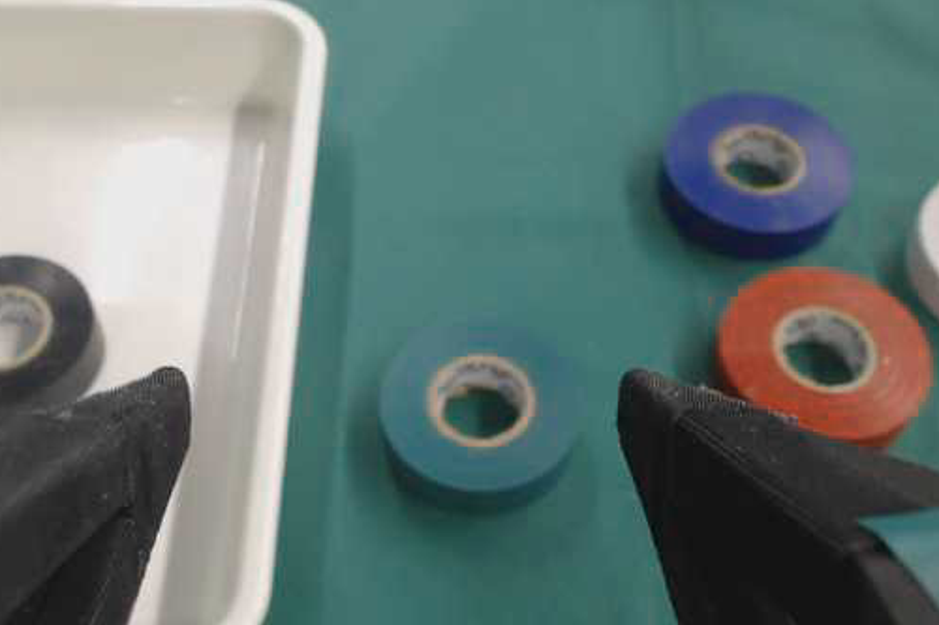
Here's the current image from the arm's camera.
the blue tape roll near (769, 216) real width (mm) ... 75
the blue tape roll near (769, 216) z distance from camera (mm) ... 466
